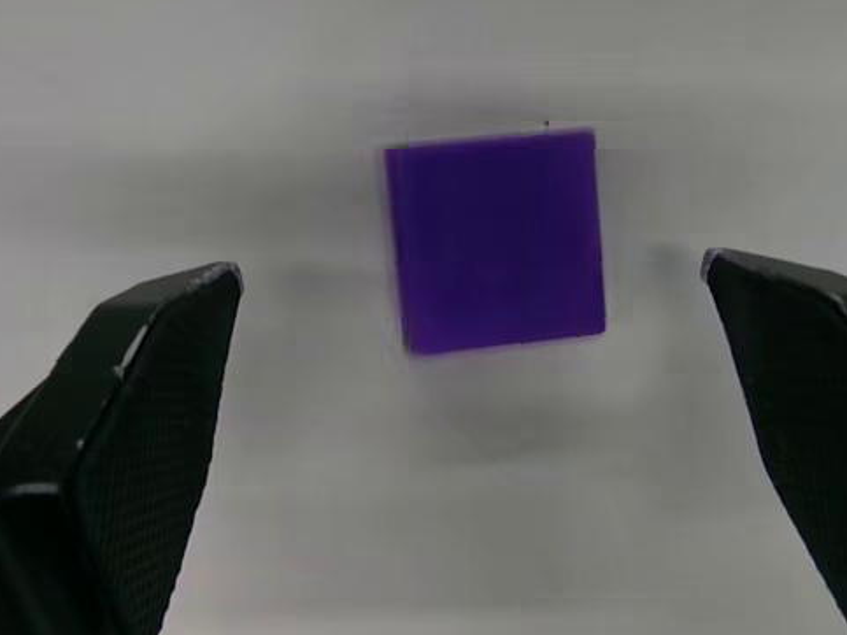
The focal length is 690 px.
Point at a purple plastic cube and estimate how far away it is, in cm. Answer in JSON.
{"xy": [495, 239], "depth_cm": 10.6}
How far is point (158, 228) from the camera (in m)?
0.112
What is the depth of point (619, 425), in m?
0.114
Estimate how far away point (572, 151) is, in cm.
10.7
